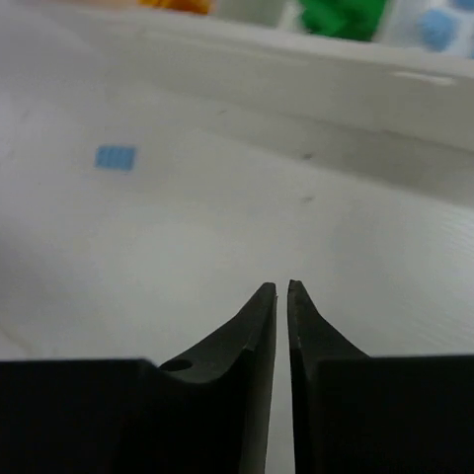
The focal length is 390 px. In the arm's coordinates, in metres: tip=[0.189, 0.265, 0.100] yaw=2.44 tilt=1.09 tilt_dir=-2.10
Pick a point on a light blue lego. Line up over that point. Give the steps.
Light blue lego: at (437, 25)
Spot straight below the gripper: (331, 298)
Error right in the picture ~ 0.069 m
Error up in the picture ~ 0.142 m
Picture right, in the arm's axes = (cos(yaw), sin(yaw)) = (cos(2.44), sin(2.44)) = (-0.764, 0.645)
Picture up, in the arm's axes = (-sin(yaw), cos(yaw)) = (-0.645, -0.764)
Move = error right * picture right + error up * picture up = 0.069 * (-0.764, 0.645) + 0.142 * (-0.645, -0.764) = (-0.144, -0.064) m
Target = tip + move = (0.189, 0.265) + (-0.144, -0.064) = (0.045, 0.201) m
Distance to move = sqrt((-0.144)**2 + (-0.064)**2) = 0.158 m
Lined up to begin with (within 0.02 m)? 0.158 >= 0.02, so no
